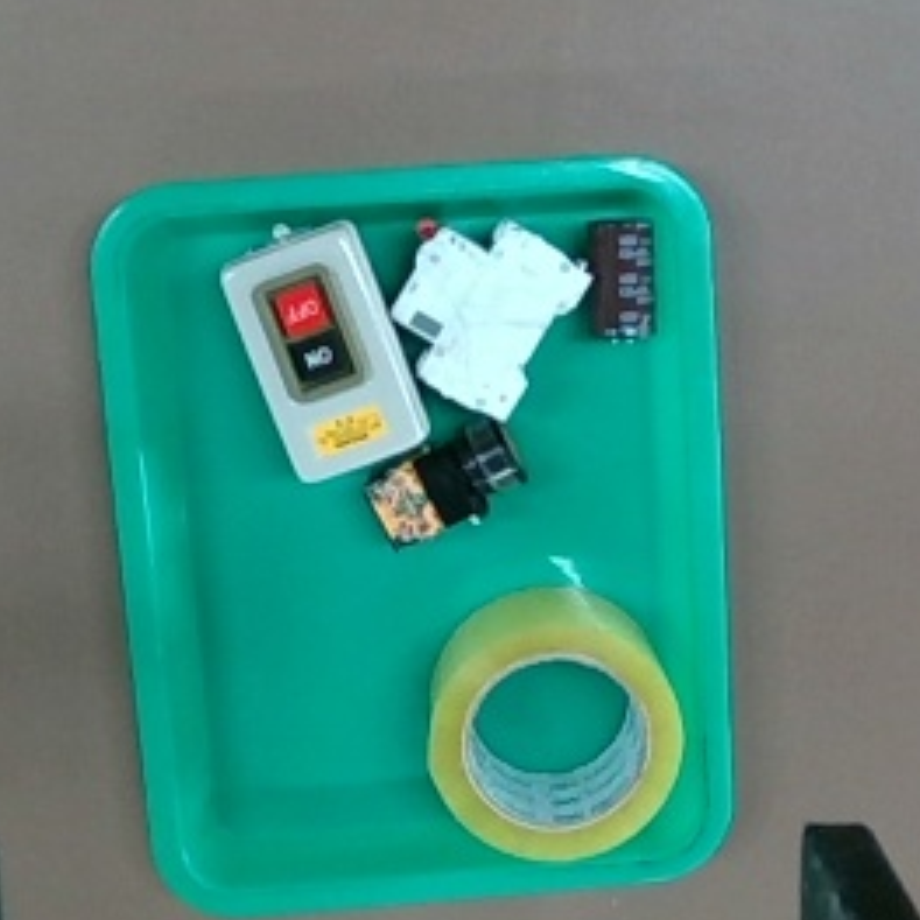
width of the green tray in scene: 26.3 cm.
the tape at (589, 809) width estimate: 10.9 cm.
